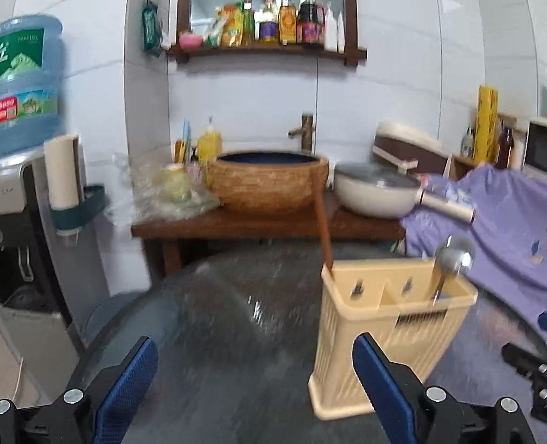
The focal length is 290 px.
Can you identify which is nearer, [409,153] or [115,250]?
[115,250]

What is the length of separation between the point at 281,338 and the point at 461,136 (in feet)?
4.41

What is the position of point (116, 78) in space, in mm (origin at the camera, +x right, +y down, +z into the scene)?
(-428, -423, 642)

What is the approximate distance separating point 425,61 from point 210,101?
0.97 meters

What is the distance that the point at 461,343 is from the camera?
0.35 meters

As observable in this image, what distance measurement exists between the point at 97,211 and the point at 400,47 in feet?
4.31

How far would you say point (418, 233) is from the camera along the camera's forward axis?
0.79 m

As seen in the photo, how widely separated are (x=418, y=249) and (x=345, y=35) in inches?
34.02

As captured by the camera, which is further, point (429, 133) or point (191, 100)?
point (429, 133)

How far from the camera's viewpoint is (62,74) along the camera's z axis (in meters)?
0.60

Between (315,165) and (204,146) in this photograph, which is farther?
(204,146)

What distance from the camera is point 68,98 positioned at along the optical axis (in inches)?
25.08

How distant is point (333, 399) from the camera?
0.24 metres

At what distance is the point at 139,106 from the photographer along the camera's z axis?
775 millimetres

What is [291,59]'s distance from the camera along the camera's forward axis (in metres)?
1.02

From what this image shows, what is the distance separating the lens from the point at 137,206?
760mm

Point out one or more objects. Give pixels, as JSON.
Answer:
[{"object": "round dark glass table", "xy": [211, 319]}]

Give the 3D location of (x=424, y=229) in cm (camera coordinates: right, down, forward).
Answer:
(46.2, 1.1, 78.5)
